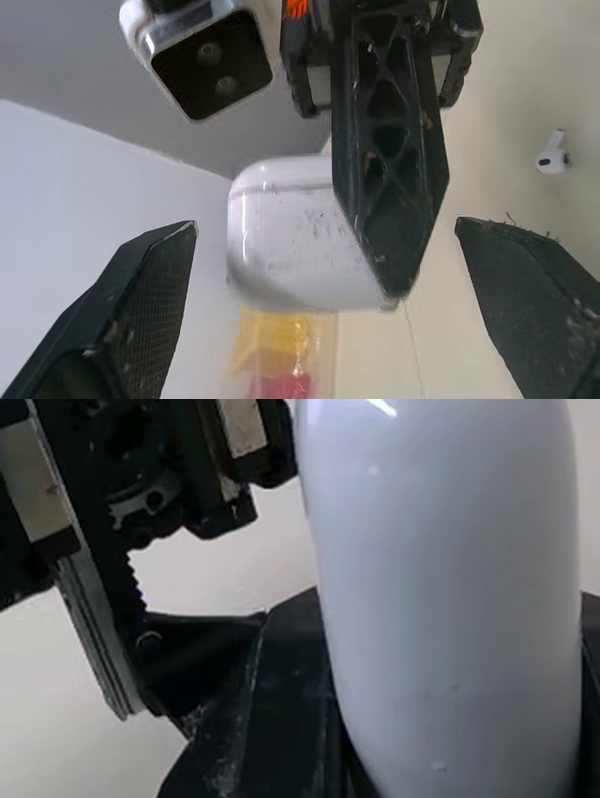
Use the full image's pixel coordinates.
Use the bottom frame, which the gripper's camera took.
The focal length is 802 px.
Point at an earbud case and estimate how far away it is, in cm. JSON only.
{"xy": [427, 441], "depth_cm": 6.0}
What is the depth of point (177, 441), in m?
0.145
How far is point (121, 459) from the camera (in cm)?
14.5
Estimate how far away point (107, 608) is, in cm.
14.2
